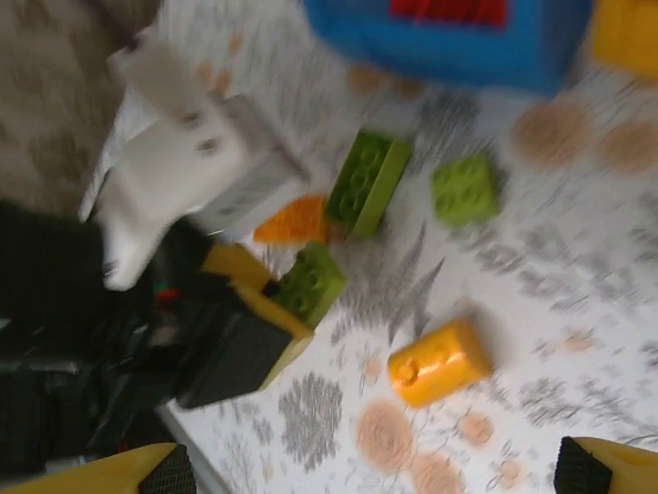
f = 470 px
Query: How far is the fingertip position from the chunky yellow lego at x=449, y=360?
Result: about 14.2 centimeters
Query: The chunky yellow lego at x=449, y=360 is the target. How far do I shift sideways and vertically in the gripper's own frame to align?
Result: right 3.9 centimeters, down 5.9 centimeters
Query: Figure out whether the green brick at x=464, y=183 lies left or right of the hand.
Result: right
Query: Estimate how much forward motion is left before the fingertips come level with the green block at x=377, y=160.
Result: about 22.2 centimeters
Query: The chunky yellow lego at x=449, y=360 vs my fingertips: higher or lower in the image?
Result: higher
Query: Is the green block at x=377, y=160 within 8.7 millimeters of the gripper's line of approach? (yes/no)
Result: no
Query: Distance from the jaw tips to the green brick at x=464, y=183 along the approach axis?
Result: about 18.1 centimeters
